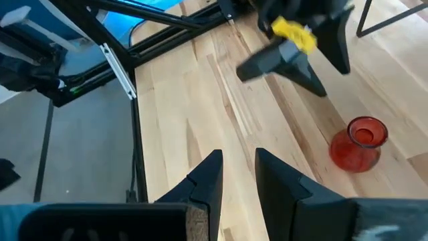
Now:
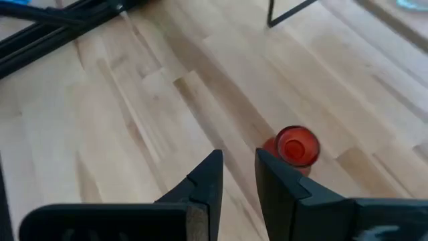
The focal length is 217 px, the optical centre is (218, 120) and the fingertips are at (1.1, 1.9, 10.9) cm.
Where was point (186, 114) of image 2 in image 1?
[273, 104]
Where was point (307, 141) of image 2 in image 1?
[376, 129]
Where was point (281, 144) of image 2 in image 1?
[351, 132]
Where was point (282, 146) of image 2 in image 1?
[353, 133]
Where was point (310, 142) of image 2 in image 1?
[379, 130]
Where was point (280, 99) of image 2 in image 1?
[358, 100]
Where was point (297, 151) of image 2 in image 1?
[366, 137]
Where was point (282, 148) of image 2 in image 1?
[353, 134]
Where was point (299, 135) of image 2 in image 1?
[369, 124]
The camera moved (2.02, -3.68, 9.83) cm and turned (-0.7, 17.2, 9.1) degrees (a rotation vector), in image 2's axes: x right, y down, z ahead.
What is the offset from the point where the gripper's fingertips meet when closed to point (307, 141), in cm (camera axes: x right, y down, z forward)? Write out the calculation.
In image 1: (376, 129)
Lens distortion: small
With the camera's turn undone = (376, 129) rotated by (0.7, -17.2, -9.1) degrees = (292, 108)
Shift in y = 108 - 141 = -33 px
Pixels from centre = 108 - 120 = -12 px
Depth = (focal length · move down - pixels from centre · move ahead) / shift = (217 · (-3.68) - (-12) · 9.83) / (-33) = (-798.56 - (-117.96)) / (-33) = -680.6 / (-33) = 20.6 cm
Right of the camera ≈ 8.6 cm
Down from the camera ≈ 2.0 cm
Offset = (right, down, depth) - fingertips = (8.6, 2.0, 20.6) - (1.1, 1.9, 10.9) = (7.5, 0.1, 9.7) cm
Would closing now pinch that exact spot? no
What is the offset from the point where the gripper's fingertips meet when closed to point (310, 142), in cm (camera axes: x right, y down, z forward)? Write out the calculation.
In image 1: (379, 130)
Lens distortion: small
With the camera's turn undone = (379, 130) rotated by (0.7, -17.2, -9.1) degrees = (294, 109)
Shift in y = 109 - 142 = -33 px
Pixels from centre = 109 - 120 = -11 px
Depth = (focal length · move down - pixels from centre · move ahead) / shift = (217 · (-3.68) - (-11) · 9.83) / (-33) = (-798.56 - (-108.13)) / (-33) = -690.43 / (-33) = 20.9 cm
Right of the camera = (x - centre x) · depth / focal length = (310 - 218) · 20.9 / 217 = 8.9 cm
Down from the camera = (y - centre y) · depth / focal length = (142 - 120) · 20.9 / 217 = 2.1 cm
Offset = (right, down, depth) - fingertips = (8.9, 2.1, 20.9) - (1.1, 1.9, 10.9) = (7.8, 0.2, 10.0) cm
Would closing now pinch that exact spot? no
